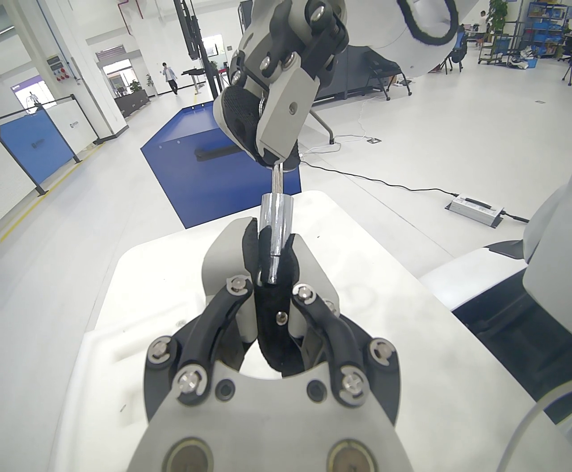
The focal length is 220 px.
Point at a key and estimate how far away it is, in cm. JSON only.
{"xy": [277, 179], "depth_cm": 12.8}
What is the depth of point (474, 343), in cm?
26.9
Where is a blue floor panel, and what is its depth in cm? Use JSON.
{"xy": [187, 152], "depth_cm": 56.0}
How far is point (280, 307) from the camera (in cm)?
10.9
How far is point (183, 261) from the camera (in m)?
0.513
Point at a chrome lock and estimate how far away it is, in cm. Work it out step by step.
Location: (277, 215)
Endpoints: (271, 283), (279, 164)
Span in pixels = sqrt((279 - 271)^2 + (283 - 164)^2) = 119 px
True span: about 6.9 cm
Distance = focal length * true span / span in pixels = 220 * 6.9 / 119 = 12.8 cm
